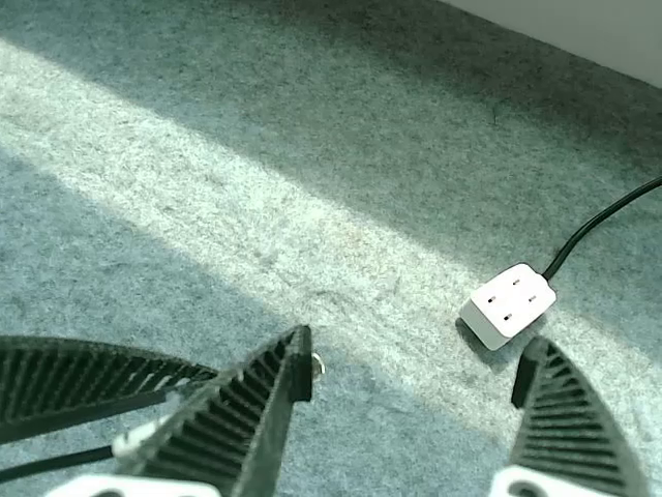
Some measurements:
Question: What's the distance to the spot at pixel (456, 340) from the camera position (centimeters)?
Answer: 23 centimeters.

Question: Camera-to-carpet seen at (208, 155) range (centimeters)?
Answer: 26 centimeters.

Question: Please report the distance between the lens and the socket block seen at (507, 302). Answer in centimeters.
Answer: 24 centimeters.

